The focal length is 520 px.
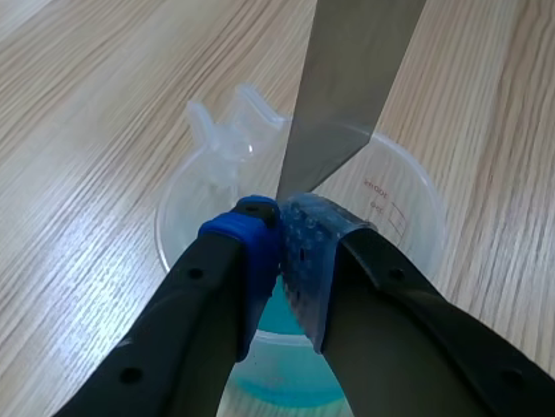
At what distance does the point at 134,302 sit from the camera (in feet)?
0.798

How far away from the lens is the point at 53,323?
234 mm

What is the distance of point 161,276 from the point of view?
0.827 ft

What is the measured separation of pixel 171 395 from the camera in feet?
0.212

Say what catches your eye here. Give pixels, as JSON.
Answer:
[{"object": "beaker wall", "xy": [395, 187]}, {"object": "strip", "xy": [375, 15]}]

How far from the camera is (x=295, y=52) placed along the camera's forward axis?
1.191 ft

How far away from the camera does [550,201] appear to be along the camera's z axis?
0.980 ft

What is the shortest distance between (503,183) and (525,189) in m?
0.012

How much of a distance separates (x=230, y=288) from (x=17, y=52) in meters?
0.326

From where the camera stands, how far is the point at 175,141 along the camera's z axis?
305 mm

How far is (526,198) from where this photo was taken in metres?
0.298

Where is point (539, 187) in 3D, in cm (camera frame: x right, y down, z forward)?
(14.7, -1.2, 30.3)

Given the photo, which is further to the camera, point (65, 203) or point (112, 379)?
point (65, 203)

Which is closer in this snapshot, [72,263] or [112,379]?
[112,379]

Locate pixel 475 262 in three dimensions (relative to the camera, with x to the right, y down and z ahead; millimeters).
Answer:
(100, 27, 271)

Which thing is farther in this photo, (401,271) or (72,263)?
(72,263)

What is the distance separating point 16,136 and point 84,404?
0.920 ft

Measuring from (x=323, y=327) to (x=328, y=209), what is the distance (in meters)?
0.025
